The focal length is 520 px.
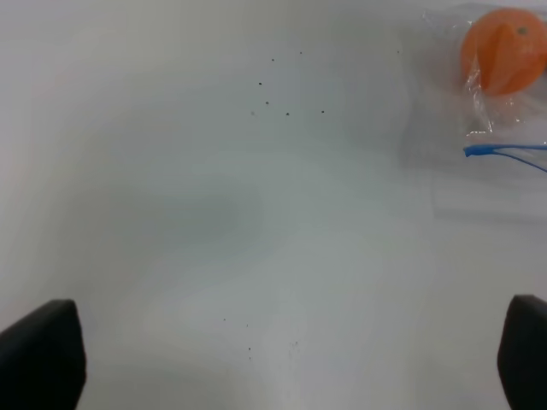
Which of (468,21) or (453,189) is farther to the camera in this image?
(468,21)

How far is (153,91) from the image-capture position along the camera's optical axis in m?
0.49

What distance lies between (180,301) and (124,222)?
84 mm

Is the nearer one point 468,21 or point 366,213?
point 366,213

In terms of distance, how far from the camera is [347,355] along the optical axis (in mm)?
361

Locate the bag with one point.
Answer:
(480, 104)

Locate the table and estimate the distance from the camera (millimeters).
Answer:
[214,214], 421 millimeters

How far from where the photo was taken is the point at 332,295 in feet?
1.26

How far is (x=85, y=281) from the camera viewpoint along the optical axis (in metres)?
0.39

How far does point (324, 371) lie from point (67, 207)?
0.24 m

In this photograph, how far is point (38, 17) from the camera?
0.55 m

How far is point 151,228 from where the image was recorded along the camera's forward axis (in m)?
0.41

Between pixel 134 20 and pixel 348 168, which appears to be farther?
pixel 134 20

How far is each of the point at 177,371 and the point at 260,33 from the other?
345 millimetres

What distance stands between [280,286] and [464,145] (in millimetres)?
210

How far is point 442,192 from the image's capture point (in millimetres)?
433

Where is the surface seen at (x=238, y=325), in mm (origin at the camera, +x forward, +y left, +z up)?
(372, 25, -88)

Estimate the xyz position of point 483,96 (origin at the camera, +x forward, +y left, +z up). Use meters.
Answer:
(0.491, -0.197, 0.099)

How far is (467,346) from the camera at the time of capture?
14.36 inches
